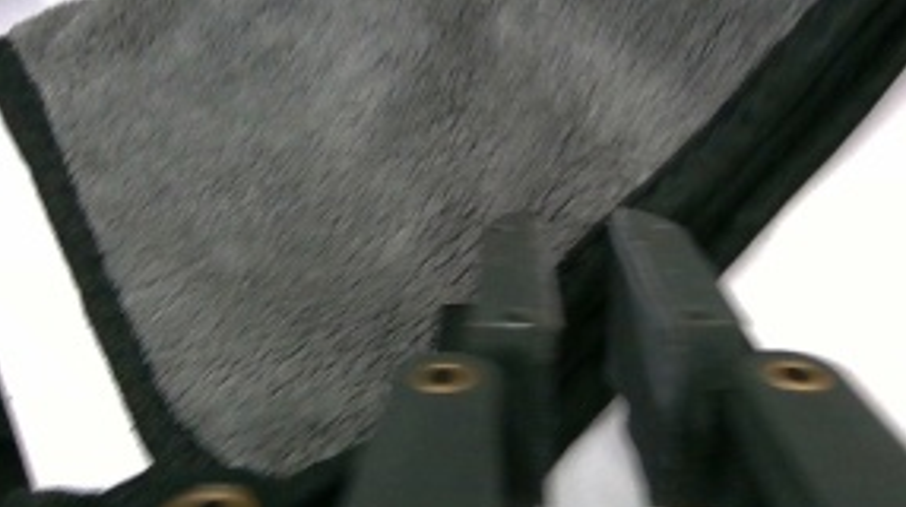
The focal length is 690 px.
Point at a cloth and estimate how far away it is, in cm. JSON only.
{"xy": [476, 30], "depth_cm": 12.6}
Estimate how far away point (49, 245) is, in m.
0.17
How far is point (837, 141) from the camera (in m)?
0.13
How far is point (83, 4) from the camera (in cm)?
16.7
